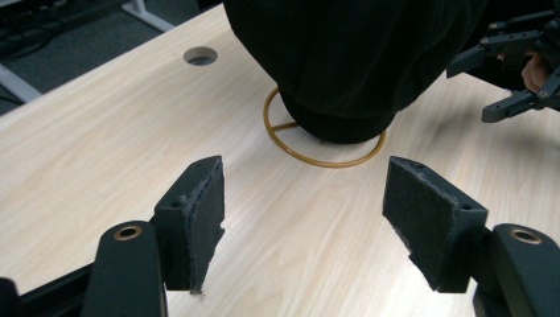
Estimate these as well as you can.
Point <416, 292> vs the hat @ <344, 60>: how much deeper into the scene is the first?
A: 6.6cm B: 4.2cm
A
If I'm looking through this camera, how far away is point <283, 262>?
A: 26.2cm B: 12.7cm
A
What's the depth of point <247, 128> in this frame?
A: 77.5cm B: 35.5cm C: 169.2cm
B
